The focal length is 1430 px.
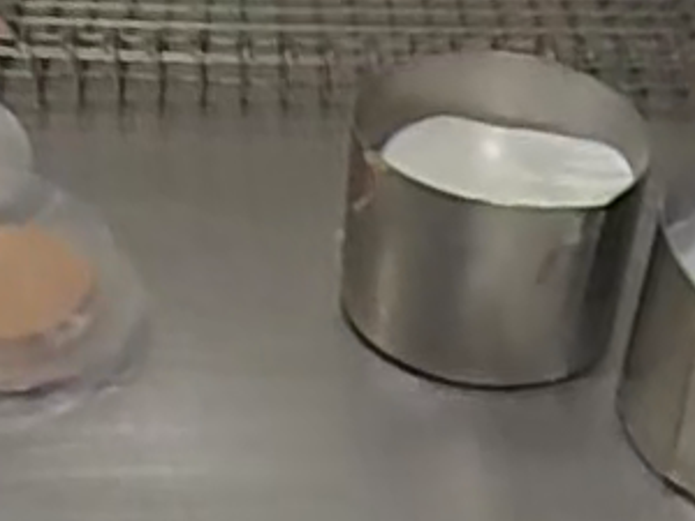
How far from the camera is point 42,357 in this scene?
662mm

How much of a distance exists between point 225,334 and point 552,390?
16.5 cm

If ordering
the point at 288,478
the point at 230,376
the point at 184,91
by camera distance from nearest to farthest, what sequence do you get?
1. the point at 288,478
2. the point at 230,376
3. the point at 184,91

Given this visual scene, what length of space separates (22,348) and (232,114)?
27.3cm

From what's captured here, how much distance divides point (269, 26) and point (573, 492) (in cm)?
42.1

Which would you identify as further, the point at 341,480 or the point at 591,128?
the point at 591,128

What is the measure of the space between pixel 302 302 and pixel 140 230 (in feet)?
0.381

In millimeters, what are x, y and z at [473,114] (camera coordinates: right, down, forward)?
(65, -75, 739)

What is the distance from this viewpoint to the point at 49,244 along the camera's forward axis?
0.687 metres

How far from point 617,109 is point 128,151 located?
12.18 inches

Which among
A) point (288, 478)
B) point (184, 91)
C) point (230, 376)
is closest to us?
point (288, 478)

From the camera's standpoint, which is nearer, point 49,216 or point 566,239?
point 566,239

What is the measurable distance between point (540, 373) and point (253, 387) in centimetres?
13.9

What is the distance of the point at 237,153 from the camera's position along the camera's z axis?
0.862m

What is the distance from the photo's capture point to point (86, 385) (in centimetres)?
67.9

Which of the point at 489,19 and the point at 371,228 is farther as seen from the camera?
the point at 489,19

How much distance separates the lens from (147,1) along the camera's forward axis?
3.174ft

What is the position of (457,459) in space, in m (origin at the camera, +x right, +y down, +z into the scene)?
(0.050, 0.090, 0.653)

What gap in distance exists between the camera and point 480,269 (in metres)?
0.669

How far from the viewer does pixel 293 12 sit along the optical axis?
36.73 inches

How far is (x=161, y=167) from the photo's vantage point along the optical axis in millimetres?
869

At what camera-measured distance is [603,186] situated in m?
0.687

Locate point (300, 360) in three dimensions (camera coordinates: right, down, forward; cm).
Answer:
(-2.3, 4.9, 70.4)
